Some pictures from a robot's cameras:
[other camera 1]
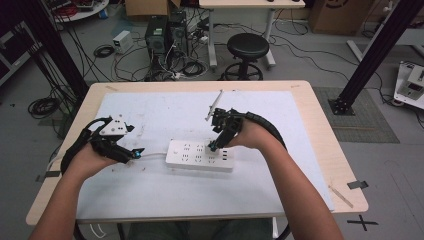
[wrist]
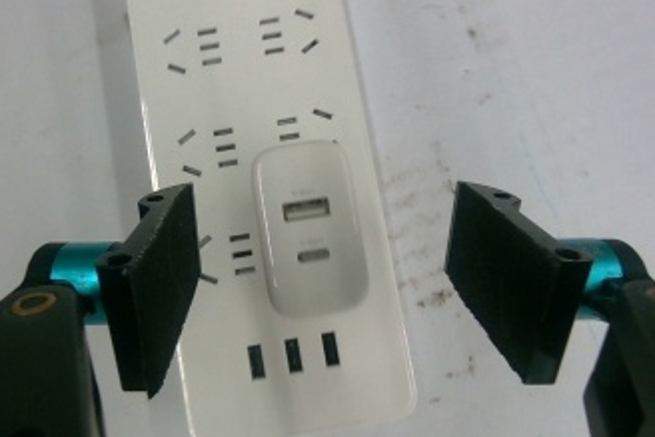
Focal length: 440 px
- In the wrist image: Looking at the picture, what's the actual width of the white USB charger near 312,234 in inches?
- 1.4 inches.
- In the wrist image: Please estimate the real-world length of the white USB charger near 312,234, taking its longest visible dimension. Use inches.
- 2.6 inches.
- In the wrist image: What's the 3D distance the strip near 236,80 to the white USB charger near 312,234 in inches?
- 2.7 inches.
